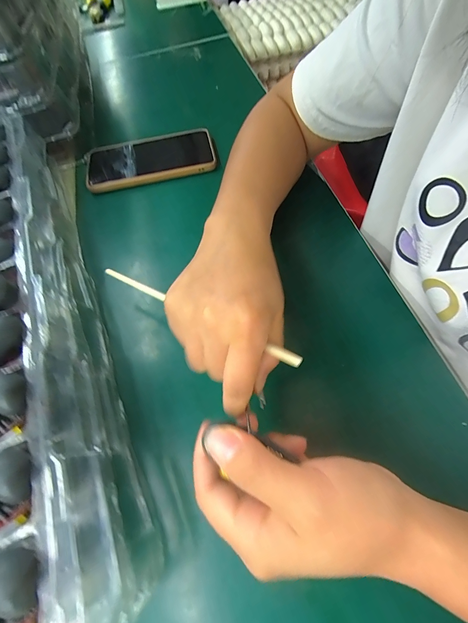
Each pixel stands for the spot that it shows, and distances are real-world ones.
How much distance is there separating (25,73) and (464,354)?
1.673ft

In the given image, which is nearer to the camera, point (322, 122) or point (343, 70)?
point (343, 70)

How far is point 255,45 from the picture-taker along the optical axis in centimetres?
77.0

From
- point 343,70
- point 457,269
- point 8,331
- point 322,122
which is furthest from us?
point 322,122

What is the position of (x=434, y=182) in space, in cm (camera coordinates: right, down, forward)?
(14.4, -9.2, 20.6)

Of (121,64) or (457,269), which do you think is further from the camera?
(121,64)

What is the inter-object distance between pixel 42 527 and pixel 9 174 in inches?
11.27

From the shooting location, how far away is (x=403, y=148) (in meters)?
0.24

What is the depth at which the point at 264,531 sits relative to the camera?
0.13m

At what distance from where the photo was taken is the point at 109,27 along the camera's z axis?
0.62 meters

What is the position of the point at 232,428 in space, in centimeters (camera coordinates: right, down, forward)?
(-0.1, 5.6, 13.8)

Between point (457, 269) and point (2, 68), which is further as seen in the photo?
point (2, 68)

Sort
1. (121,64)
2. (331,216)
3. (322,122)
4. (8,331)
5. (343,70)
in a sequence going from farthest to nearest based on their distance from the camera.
(121,64)
(331,216)
(322,122)
(343,70)
(8,331)

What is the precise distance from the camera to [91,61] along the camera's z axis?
1.917 ft

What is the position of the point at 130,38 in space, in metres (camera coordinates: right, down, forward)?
(-0.226, -0.594, 0.625)

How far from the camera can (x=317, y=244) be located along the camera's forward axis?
36.0 cm

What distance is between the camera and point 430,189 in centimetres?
21.0

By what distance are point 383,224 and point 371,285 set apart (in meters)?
0.08

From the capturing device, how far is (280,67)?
0.79m

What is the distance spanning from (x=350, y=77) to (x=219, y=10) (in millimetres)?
1107

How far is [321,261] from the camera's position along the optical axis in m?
0.37

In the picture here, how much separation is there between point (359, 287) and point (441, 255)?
14.4cm

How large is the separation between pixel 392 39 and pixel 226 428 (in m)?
0.28
